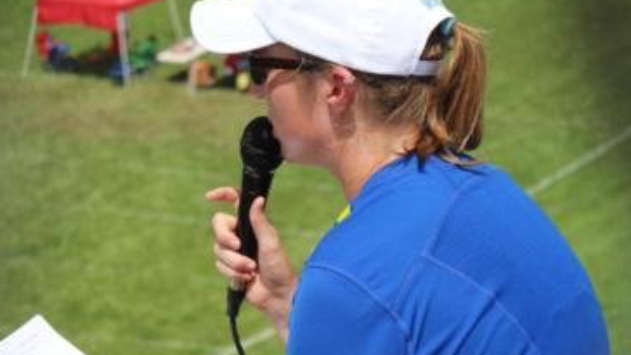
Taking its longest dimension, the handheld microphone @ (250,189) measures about 22 centimetres.
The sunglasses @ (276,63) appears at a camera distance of 264 centimetres.
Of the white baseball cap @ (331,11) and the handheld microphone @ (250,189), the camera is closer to the white baseball cap.
